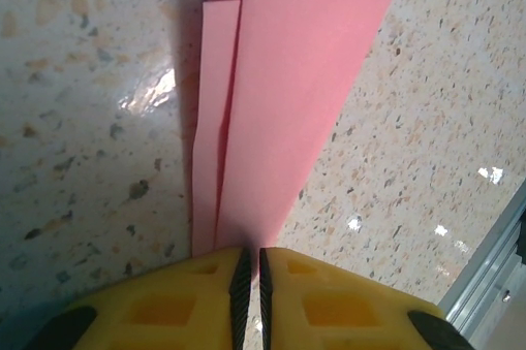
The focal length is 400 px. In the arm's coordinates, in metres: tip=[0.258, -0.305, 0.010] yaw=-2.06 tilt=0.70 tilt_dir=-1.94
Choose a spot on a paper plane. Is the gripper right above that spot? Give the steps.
Paper plane: pixel (318, 27)
Where the gripper would land: (249, 266)
Gap right in the picture: about 0.016 m
Gap up in the picture: about 0.054 m
Picture right, in the arm's axes = (cos(yaw), sin(yaw)) = (cos(-2.06), sin(-2.06)) = (-0.470, -0.883)
Picture up, in the arm's axes = (-sin(yaw), cos(yaw)) = (0.883, -0.470)
Move = gap right * picture right + gap up * picture up = 0.016 * (-0.470, -0.883) + 0.054 * (0.883, -0.470) = (0.040, -0.040) m
New position = tip + move = (0.258, -0.305) + (0.040, -0.040) = (0.298, -0.345) m
Distance to move = sqrt(0.040^2 + (-0.040)^2) = 0.057 m
Lined up (within 0.02 m)? 0.057 >= 0.02, so no
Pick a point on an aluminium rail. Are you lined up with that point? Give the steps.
Aluminium rail: pixel (514, 234)
Where the gripper would land: (249, 266)
Gap right in the picture: about 0.246 m
Gap up in the picture: about -0.118 m (measured parallel to the ground, though from here the point appears above the landing spot)
Picture right, in the arm's axes = (cos(yaw), sin(yaw)) = (cos(-2.06), sin(-2.06)) = (-0.470, -0.883)
Picture up, in the arm's axes = (-sin(yaw), cos(yaw)) = (0.883, -0.470)
Move = gap right * picture right + gap up * picture up = 0.246 * (-0.470, -0.883) + (-0.118) * (0.883, -0.470) = (-0.220, -0.162) m
New position = tip + move = (0.258, -0.305) + (-0.220, -0.162) = (0.038, -0.467) m
Distance to move = sqrt((-0.220)^2 + (-0.162)^2) = 0.273 m
Lined up (within 0.02 m)? 0.273 >= 0.02, so no
